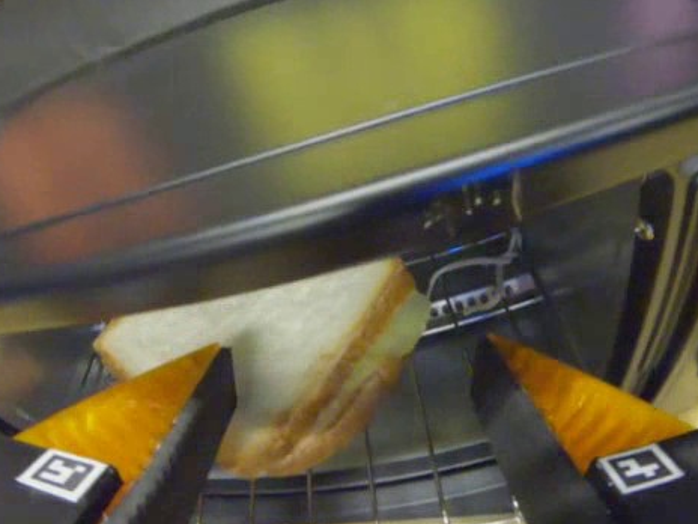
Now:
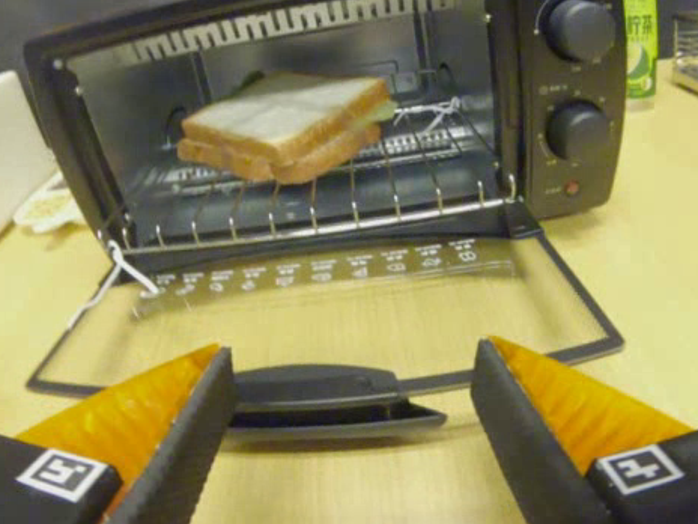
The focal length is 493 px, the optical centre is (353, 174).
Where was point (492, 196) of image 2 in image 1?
hidden
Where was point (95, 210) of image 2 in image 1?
hidden
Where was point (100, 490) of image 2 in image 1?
on the gripper
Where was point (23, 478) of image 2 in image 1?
on the gripper
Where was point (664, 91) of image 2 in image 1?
out of view
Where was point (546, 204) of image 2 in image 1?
hidden
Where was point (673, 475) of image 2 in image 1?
on the gripper
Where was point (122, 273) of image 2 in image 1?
out of view
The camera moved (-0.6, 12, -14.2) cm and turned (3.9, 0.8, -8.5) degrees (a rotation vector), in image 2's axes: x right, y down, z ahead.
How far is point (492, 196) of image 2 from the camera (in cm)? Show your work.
Same point in image 1: hidden, so can't triangulate
Estimated depth ≈ 27.9 cm
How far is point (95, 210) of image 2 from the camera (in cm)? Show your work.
Same point in image 1: hidden, so can't triangulate
Estimated depth ≈ 26.8 cm
